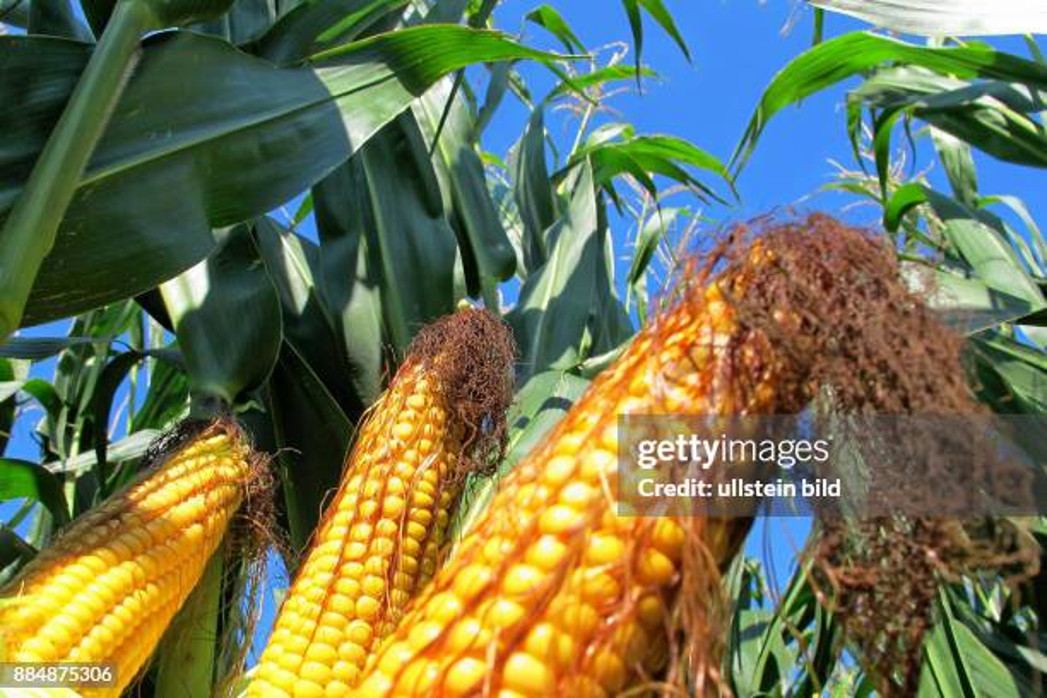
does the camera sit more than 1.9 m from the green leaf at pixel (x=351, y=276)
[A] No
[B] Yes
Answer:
A
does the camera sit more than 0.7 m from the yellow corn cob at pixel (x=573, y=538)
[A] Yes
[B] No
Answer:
B
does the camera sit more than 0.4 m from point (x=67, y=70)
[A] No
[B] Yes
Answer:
B
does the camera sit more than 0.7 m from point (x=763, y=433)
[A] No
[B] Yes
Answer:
A
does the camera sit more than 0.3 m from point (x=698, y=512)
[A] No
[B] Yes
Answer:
B
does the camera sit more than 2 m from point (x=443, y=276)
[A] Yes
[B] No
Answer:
B
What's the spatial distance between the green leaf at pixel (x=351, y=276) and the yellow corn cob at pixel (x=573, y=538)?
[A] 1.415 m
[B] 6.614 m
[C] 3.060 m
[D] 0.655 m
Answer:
D
